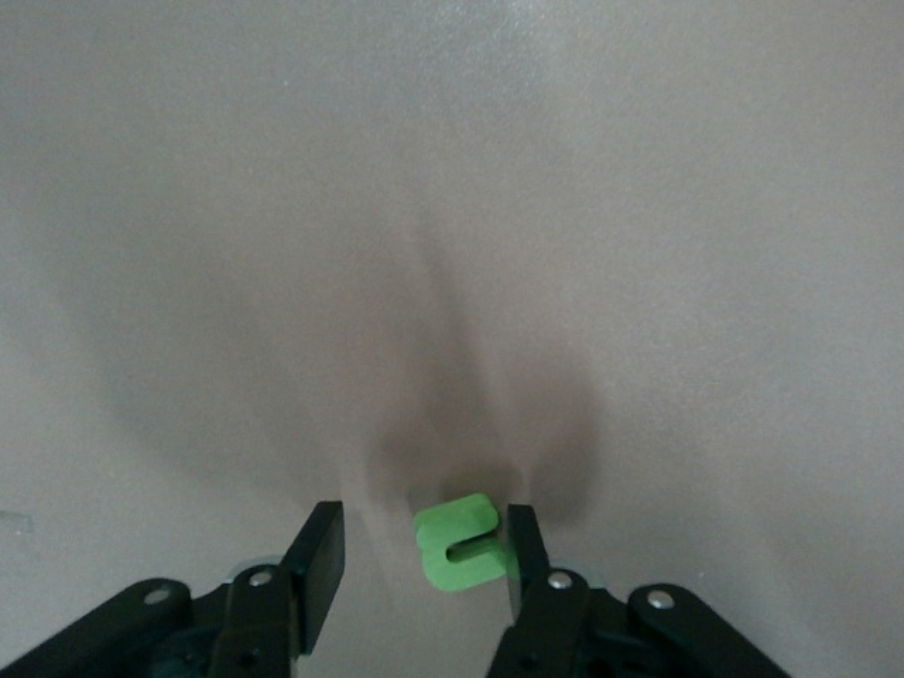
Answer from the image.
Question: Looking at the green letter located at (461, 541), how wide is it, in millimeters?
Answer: approx. 24 mm

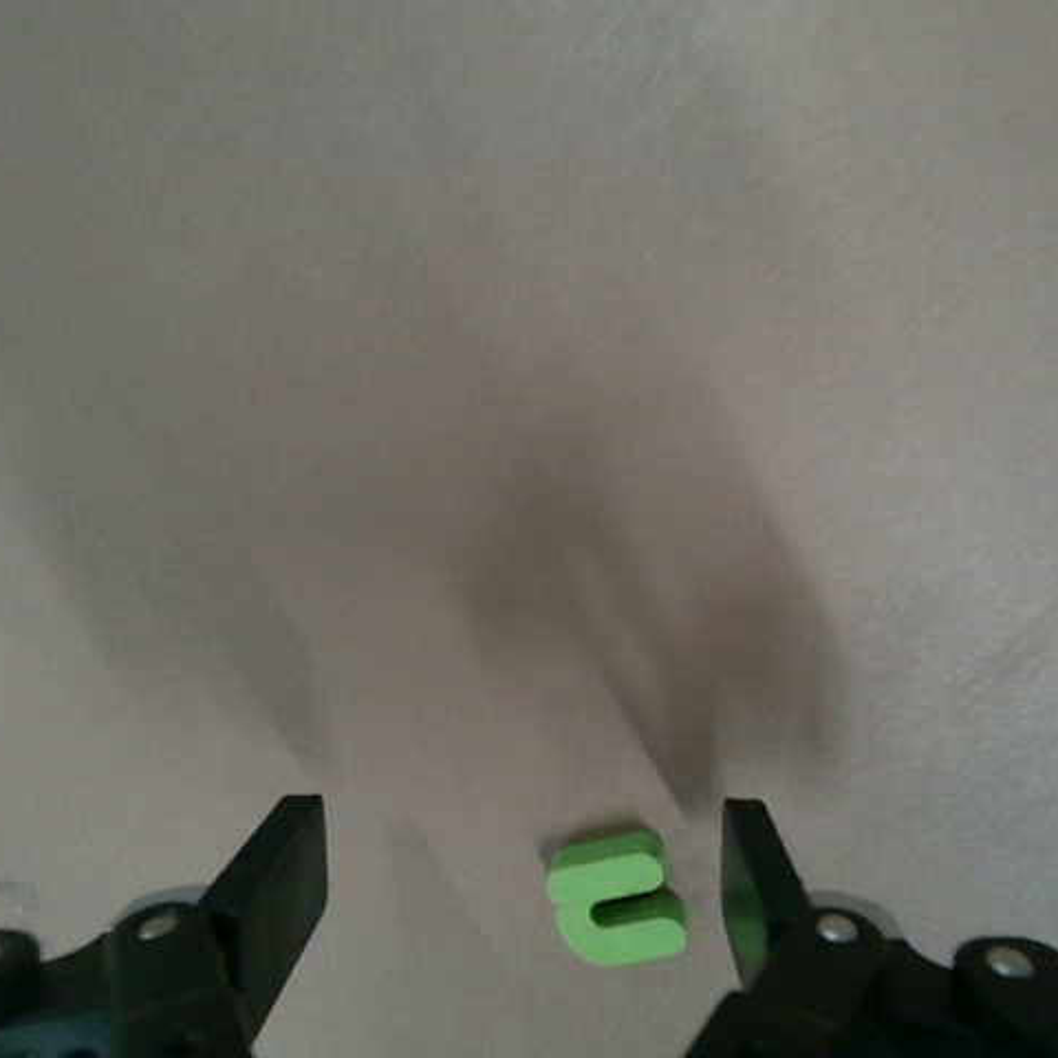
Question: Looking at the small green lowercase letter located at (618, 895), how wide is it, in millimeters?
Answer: approx. 23 mm

